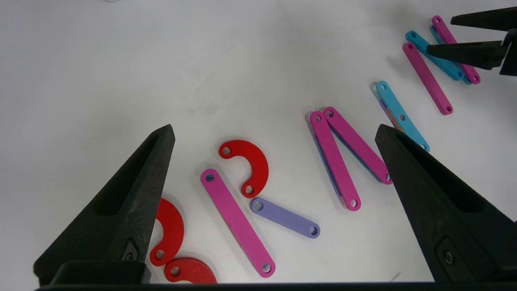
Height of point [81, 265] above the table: 22 cm
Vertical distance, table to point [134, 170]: 19 cm
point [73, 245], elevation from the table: 21 cm
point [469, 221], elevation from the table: 23 cm
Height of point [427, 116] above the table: 0 cm
